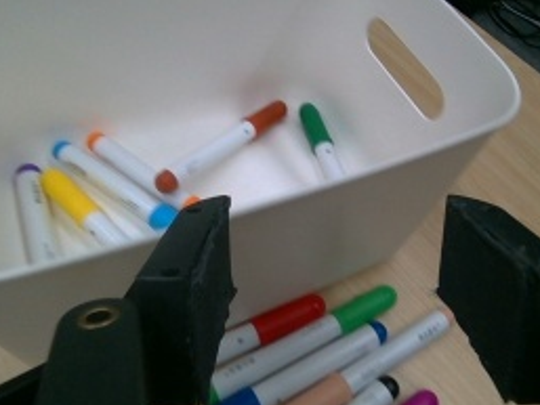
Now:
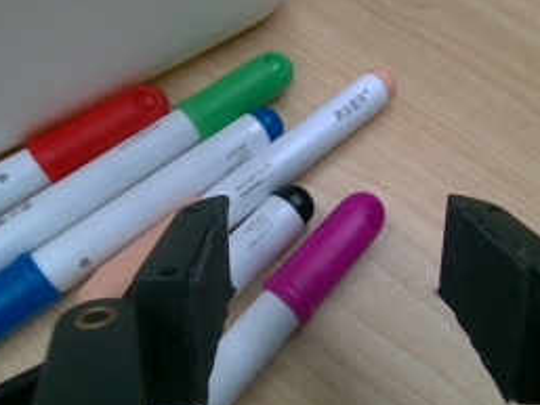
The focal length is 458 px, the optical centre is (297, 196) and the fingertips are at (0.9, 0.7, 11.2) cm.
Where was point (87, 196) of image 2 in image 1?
[281, 358]
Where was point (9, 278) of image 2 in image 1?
[241, 400]
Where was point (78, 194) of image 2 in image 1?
[276, 356]
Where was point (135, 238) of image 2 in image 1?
[304, 390]
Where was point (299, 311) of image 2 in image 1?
out of view
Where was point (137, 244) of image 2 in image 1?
[307, 394]
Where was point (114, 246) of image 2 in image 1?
[293, 393]
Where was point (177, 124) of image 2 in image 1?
[330, 323]
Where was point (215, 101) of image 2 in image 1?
[352, 313]
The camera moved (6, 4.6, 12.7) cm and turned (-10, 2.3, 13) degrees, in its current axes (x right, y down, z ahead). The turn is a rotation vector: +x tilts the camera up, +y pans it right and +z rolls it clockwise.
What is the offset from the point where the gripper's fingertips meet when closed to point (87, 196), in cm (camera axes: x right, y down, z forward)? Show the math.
Match in image 1: (281, 358)
Lens distortion: small
With the camera's turn undone = (281, 358) rotated by (10, -2.3, -13) degrees = (290, 275)
Parallax in x = 290 - 87 = 203 px
Pixels from centre = 290 - 297 = -7 px
Depth = (focal length * move right - pixels from centre * move ahead) / parallax = (458 * 6 - (-7) * 12.7) / 203 = (2748 - (-88.9)) / 203 = 2836.9 / 203 = 14.0 cm
Right of the camera = (x - centre x) * depth / focal length = (87 - 297) * 14.0 / 458 = -6.4 cm
Down from the camera = (y - centre y) * depth / focal length = (196 - 196) * 14.0 / 458 = 0.0 cm
From the fingertips = (right, down, depth) - fingertips = (-6.4, 0.0, 14.0) - (0.9, 0.7, 11.2) = (-7.3, -0.7, 2.8) cm
Between the fingers? no
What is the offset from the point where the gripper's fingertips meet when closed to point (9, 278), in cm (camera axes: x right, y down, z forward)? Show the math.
Match in image 1: (241, 400)
Lens distortion: small
With the camera's turn undone = (241, 400) rotated by (10, -2.3, -13) degrees = (262, 320)
Parallax in x = 262 - 9 = 253 px
Pixels from centre = 262 - 297 = -35 px
Depth = (focal length * move right - pixels from centre * move ahead) / parallax = (458 * 6 - (-35) * 12.7) / 253 = (2748 - (-444.5)) / 253 = 3192.5 / 253 = 12.6 cm
Right of the camera = (x - centre x) * depth / focal length = (9 - 297) * 12.6 / 458 = -7.9 cm
Down from the camera = (y - centre y) * depth / focal length = (278 - 196) * 12.6 / 458 = 2.3 cm
From the fingertips = (right, down, depth) - fingertips = (-7.9, 2.3, 12.6) - (0.9, 0.7, 11.2) = (-8.8, 1.6, 1.4) cm
Between the fingers? no
